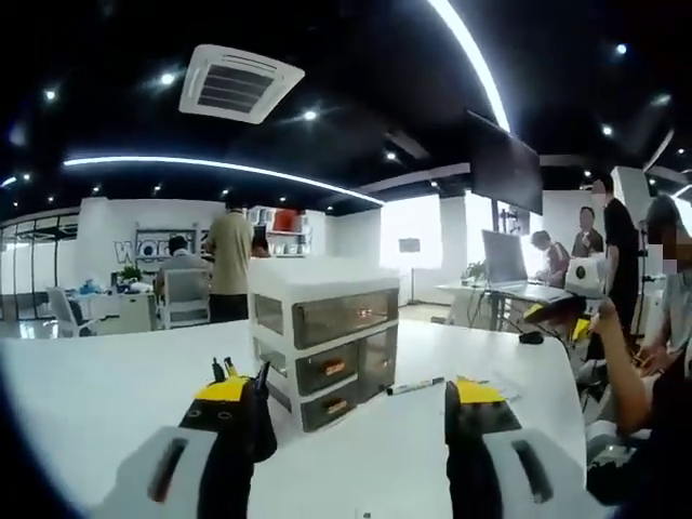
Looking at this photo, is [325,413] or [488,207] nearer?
[325,413]

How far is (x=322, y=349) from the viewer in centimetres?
27.8

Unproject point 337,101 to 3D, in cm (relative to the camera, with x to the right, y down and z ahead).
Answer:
(-14.2, -203.5, 210.4)

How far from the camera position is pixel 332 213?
605.9cm

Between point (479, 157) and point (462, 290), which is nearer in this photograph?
point (479, 157)

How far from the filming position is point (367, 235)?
5.702 meters

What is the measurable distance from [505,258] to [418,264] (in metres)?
4.226

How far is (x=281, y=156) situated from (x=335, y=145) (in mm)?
936

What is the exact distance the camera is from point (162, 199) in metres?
3.348

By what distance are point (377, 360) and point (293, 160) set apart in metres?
3.993

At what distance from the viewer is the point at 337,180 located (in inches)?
181.52

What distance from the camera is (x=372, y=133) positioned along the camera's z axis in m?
2.863

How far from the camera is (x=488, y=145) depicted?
2.148 ft

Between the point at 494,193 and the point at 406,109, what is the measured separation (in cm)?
234.3

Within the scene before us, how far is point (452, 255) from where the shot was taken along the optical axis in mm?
4502

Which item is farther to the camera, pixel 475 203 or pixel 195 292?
pixel 475 203

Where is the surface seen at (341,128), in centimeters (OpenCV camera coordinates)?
(-12.4, -204.7, 271.1)
